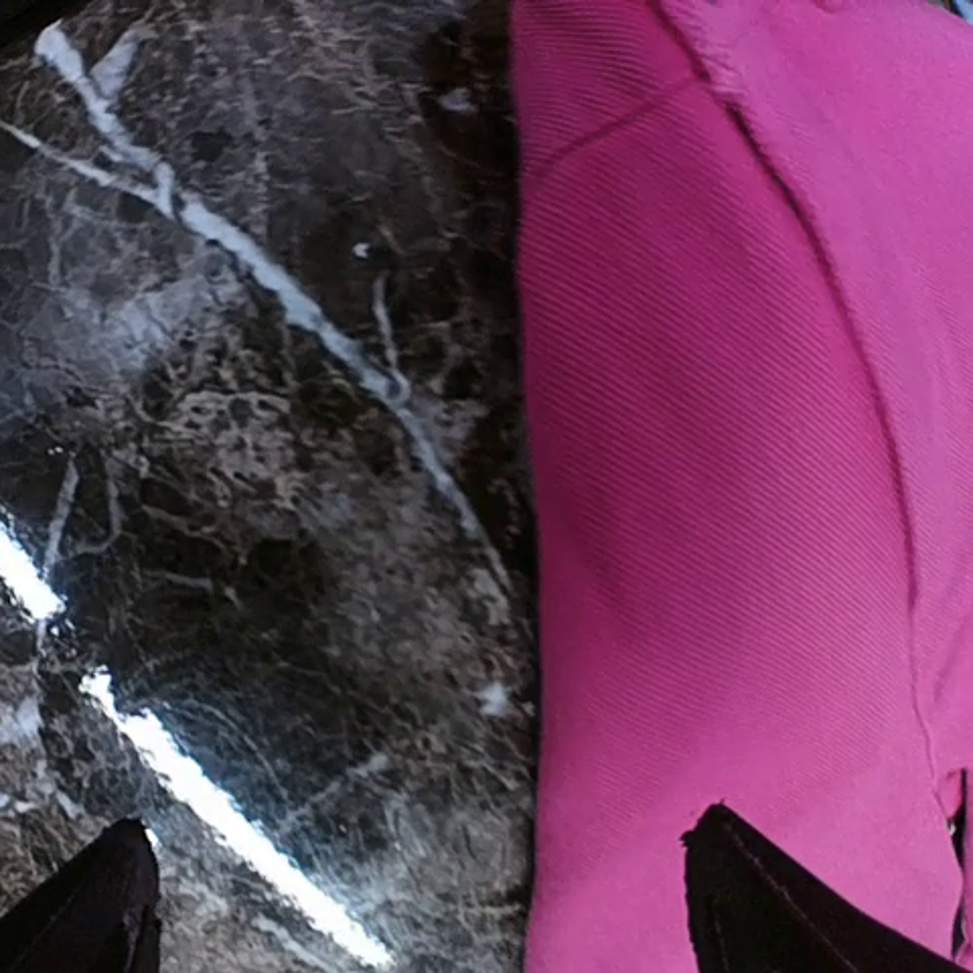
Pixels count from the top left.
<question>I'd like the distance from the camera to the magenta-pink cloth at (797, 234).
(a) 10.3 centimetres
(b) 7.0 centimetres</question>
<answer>a</answer>
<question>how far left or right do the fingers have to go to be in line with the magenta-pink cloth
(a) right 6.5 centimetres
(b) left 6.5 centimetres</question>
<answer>a</answer>
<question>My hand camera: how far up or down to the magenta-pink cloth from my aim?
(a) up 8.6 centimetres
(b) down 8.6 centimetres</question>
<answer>a</answer>
